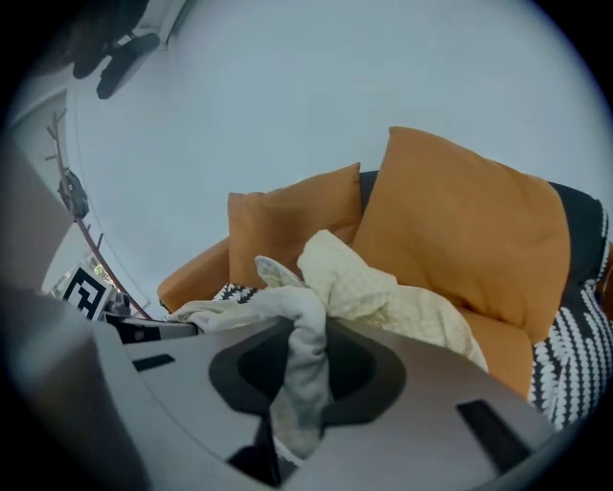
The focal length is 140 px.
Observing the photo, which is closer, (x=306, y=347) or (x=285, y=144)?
(x=306, y=347)

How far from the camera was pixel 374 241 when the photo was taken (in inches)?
9.71

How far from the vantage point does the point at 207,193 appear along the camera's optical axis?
3.457 feet

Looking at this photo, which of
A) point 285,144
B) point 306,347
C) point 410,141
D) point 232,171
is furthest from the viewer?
point 232,171

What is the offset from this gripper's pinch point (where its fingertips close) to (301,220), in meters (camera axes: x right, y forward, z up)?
(-0.010, 0.283, 0.125)

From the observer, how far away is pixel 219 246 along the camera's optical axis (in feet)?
1.81

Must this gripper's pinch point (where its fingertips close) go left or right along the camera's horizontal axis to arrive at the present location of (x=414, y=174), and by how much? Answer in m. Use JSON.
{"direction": "right", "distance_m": 0.203}

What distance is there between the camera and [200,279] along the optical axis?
0.47 m

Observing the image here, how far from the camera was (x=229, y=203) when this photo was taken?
1.726 feet

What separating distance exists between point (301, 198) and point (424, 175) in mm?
297

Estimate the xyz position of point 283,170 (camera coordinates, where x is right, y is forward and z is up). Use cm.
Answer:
(-10.6, 60.4, 34.4)

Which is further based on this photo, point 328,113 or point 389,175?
point 328,113

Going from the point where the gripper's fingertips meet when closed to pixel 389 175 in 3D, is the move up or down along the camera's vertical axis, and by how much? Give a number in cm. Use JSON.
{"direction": "up", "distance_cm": 19.1}

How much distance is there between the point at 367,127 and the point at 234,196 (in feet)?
1.77

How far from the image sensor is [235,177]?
30.93 inches

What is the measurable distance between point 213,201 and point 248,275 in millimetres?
988

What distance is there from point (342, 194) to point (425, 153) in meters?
0.22

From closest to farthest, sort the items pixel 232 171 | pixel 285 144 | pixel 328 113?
pixel 328 113 → pixel 285 144 → pixel 232 171

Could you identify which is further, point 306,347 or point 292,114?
point 292,114

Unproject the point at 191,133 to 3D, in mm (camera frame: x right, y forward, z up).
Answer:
(-898, 761, 868)

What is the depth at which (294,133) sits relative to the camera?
0.49 metres

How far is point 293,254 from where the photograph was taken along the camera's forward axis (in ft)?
1.32

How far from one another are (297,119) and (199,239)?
4.000ft

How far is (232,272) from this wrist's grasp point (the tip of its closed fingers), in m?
0.50

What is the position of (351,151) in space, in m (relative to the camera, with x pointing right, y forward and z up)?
(0.151, 0.428, 0.320)

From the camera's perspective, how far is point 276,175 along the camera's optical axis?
638 mm

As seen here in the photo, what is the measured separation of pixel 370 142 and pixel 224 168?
852mm
